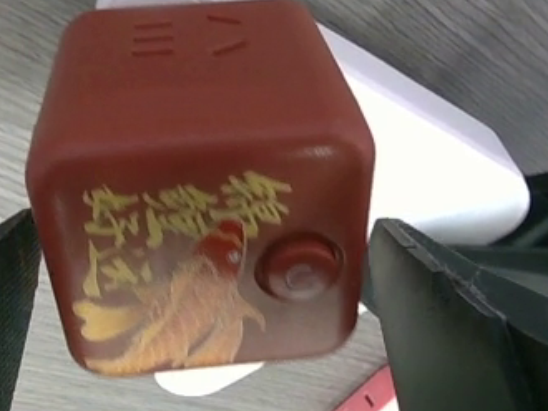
To move the white rounded-triangular plastic socket block at (447, 178) onto the spot of the red cube at (203, 153) by the shortest path, which way does it go in the image, right or left?
Answer:
Left.
Which fits the blank to make this false, closer to or farther from: 'the red cube at (203, 153) is ___ the camera than the white rounded-triangular plastic socket block at (447, 178)'?
Answer:
Farther from.
If the white rounded-triangular plastic socket block at (447, 178) rolls and bumps the red cube at (203, 153), does the red cube at (203, 153) get pushed left or right as the camera sees it?
Answer:
Left.
If the two objects were slid sideways until they lined up along the camera's line of sight, which would be blocked from view, the white rounded-triangular plastic socket block at (447, 178) or the red cube at (203, 153)?
Answer:
The white rounded-triangular plastic socket block.
